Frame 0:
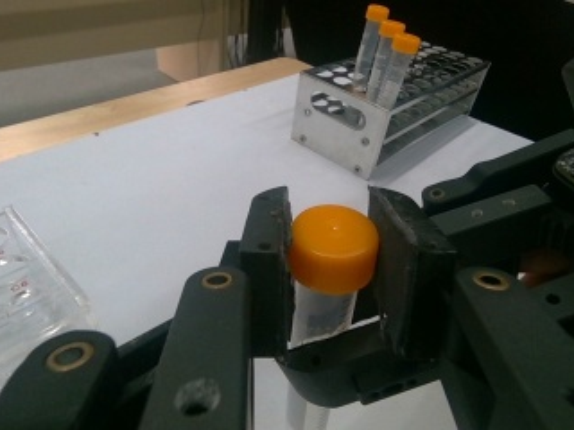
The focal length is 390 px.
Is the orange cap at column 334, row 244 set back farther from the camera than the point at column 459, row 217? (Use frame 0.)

no

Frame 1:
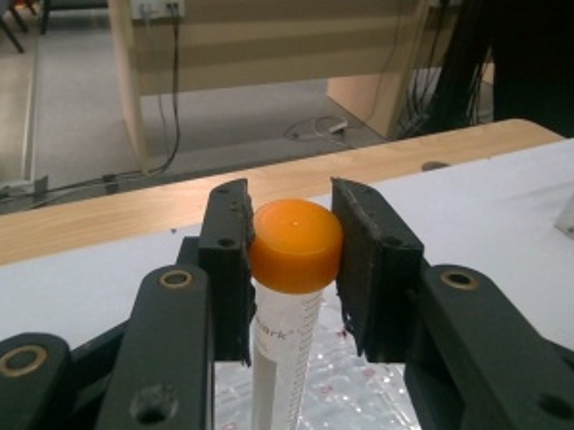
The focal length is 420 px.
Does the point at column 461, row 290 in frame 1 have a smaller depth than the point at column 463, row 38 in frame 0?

yes

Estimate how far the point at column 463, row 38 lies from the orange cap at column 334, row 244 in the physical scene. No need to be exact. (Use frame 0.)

1148 millimetres

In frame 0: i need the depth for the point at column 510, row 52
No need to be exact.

967 millimetres

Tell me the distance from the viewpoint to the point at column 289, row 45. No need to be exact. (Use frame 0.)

1566 millimetres

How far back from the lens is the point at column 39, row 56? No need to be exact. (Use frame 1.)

2653 millimetres

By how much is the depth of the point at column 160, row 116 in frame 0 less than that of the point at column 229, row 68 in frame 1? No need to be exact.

1076 millimetres

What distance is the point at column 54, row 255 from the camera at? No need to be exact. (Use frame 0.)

261 millimetres

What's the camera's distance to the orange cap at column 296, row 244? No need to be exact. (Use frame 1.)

93 millimetres

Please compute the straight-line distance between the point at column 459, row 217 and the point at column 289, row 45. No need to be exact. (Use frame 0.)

1594 millimetres

